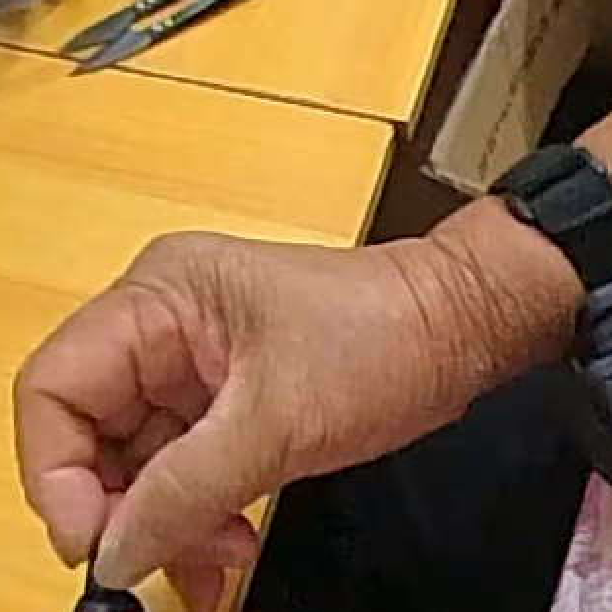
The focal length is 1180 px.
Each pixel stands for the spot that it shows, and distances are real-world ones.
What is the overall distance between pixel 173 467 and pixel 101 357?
0.032 meters

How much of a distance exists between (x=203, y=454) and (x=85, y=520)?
3.5 centimetres

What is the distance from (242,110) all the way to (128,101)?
0.153ft

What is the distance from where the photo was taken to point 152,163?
461 mm

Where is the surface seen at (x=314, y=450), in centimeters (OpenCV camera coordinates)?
(0.2, 3.4, 28.1)

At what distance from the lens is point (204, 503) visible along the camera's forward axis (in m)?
0.281

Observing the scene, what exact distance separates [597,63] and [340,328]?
768 mm

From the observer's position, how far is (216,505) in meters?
0.281

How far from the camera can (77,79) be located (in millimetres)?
486

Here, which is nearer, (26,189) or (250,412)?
(250,412)

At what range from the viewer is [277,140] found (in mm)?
461

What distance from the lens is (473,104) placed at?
0.879m

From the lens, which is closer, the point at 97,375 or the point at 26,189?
the point at 97,375

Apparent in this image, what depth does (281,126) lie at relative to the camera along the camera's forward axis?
46.4 cm

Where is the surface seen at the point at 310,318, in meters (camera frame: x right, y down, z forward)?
(0.001, 0.003, 0.287)

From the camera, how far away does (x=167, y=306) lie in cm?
29.0

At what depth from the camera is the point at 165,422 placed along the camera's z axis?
0.320 meters

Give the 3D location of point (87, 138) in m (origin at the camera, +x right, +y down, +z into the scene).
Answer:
(-0.085, -0.066, 0.469)

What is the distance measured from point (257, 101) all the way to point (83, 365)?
20.6cm

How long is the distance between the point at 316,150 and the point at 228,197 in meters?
0.039
